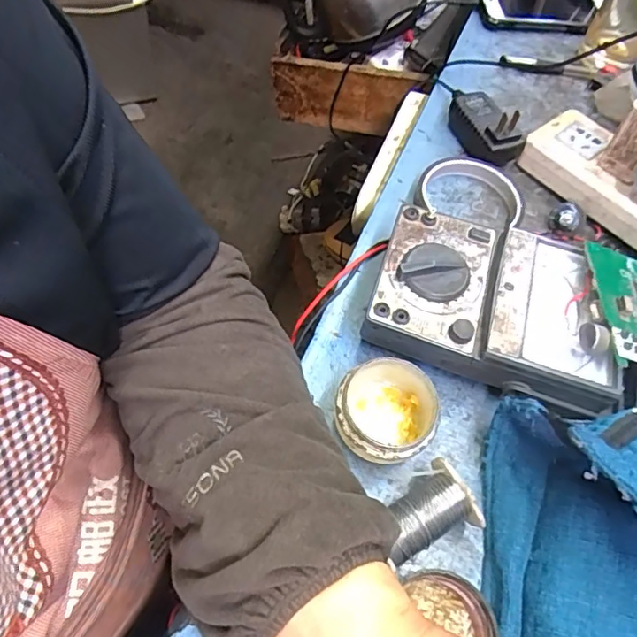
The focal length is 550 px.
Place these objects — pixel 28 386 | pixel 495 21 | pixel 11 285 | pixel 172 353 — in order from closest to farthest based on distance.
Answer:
pixel 11 285 → pixel 28 386 → pixel 172 353 → pixel 495 21

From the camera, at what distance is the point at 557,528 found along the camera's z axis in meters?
0.32

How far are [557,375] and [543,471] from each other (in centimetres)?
6.2

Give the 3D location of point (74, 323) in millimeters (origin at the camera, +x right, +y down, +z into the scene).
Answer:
(-114, 2, 257)

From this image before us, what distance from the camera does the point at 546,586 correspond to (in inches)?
11.67

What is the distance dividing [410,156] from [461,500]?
0.31 meters

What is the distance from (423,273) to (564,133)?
0.22 meters

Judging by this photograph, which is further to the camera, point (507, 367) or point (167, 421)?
point (507, 367)

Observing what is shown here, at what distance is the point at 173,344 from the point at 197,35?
182.7 cm

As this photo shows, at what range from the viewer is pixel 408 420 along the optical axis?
359 mm

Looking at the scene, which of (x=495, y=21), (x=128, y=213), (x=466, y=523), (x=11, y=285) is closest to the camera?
(x=11, y=285)

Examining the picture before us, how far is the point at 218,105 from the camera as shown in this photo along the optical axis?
172.8cm

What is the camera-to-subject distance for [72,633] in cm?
34.1

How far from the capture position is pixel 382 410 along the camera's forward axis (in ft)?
1.19

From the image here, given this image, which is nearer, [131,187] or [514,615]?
[131,187]

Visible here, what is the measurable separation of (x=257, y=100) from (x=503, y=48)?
129.6 centimetres

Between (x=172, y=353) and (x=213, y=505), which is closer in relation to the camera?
(x=213, y=505)

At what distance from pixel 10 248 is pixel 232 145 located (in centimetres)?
148.6

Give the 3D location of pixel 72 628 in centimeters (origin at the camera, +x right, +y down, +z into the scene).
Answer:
(-15.1, 19.1, 34.0)

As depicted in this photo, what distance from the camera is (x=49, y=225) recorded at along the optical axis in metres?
0.22

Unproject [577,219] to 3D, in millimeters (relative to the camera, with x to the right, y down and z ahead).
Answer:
(213, -81, 455)

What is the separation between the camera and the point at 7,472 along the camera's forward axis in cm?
24.3

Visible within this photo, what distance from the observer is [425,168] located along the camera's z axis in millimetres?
478
